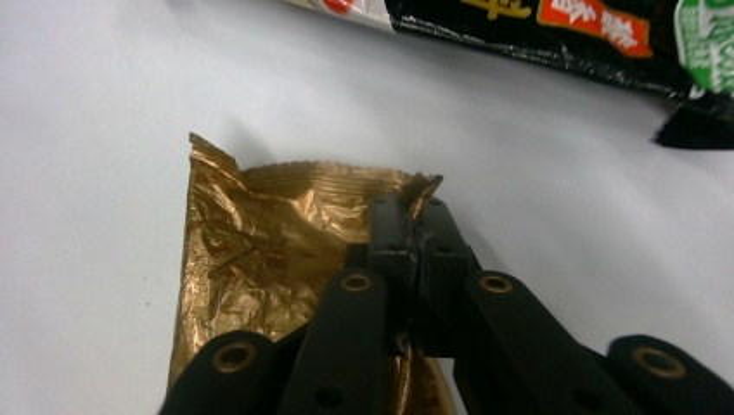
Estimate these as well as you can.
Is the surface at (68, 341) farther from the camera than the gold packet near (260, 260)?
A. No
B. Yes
B
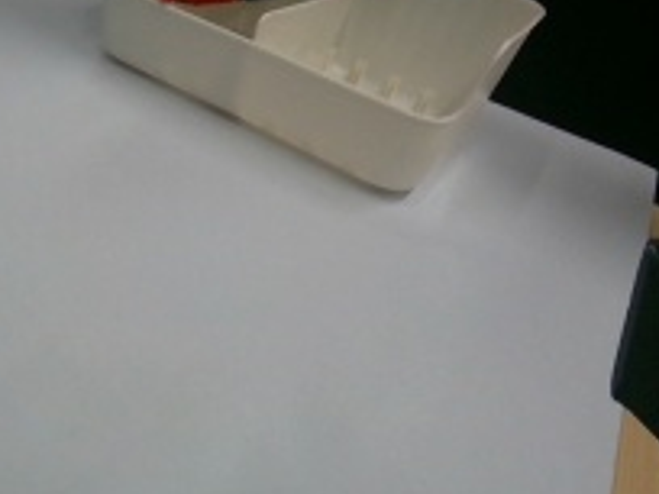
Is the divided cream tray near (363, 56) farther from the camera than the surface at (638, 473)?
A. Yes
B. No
A
